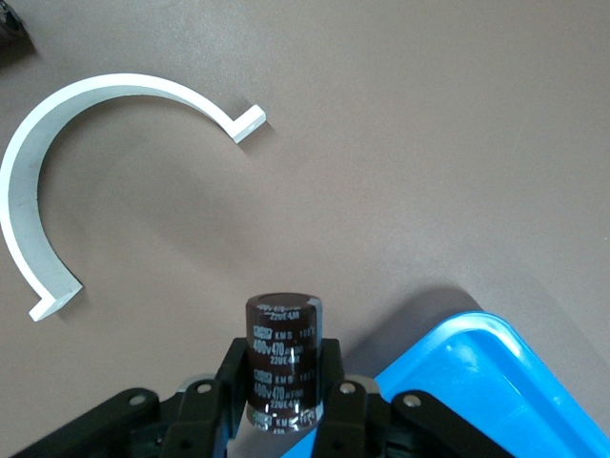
<question>Which is the closer of the two, point (507, 262) or the white curved bracket located at (26, 181)? Answer in JSON.</question>
<answer>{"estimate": "white curved bracket located at (26, 181)"}</answer>
<question>State how much farther from the camera point (479, 88) is than the electrolytic capacitor located at (282, 361). (in metres) Answer in JSON.</question>
<answer>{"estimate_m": 0.120}</answer>
<question>Estimate the real-world distance between the electrolytic capacitor located at (282, 361) and point (164, 170). (in metres) Answer in JSON.</question>
<answer>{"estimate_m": 0.171}</answer>
<question>Estimate the distance that separates the white curved bracket located at (26, 181) and point (479, 88). (in metres) Answer in JSON.</question>
<answer>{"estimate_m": 0.304}</answer>
<question>How much distance lies between point (507, 262) and point (358, 370), point to point? (in metres) Answer in JSON.</question>
<answer>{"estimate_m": 0.137}</answer>
<question>Is point (164, 170) nearer than 0.2m to the camera or not? Answer in JSON.</question>
<answer>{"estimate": false}</answer>
